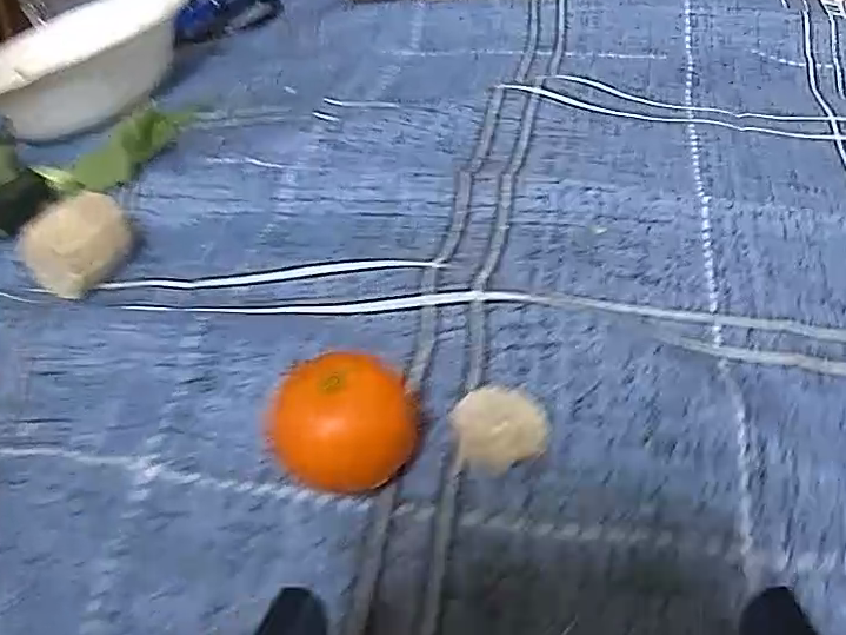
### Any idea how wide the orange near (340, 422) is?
3.6 centimeters

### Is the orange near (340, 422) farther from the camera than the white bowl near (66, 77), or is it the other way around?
the white bowl

